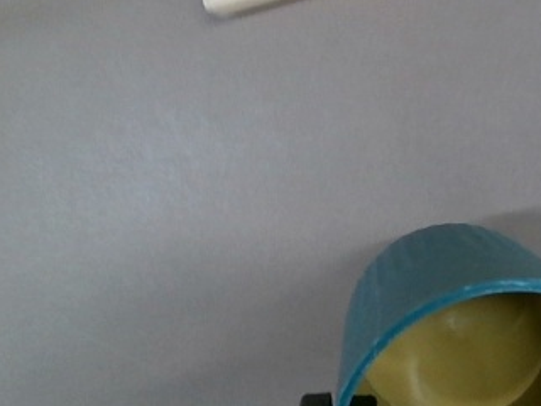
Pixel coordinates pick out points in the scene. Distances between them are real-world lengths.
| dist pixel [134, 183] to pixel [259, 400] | 4.7 in |
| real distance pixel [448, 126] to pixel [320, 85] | 2.4 in |
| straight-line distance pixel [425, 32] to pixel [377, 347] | 6.8 in |
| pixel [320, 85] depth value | 11.4 in |
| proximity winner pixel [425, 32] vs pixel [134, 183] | Pixel [425, 32] |
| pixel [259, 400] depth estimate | 12.3 in |
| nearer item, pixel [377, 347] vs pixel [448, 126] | Pixel [377, 347] |
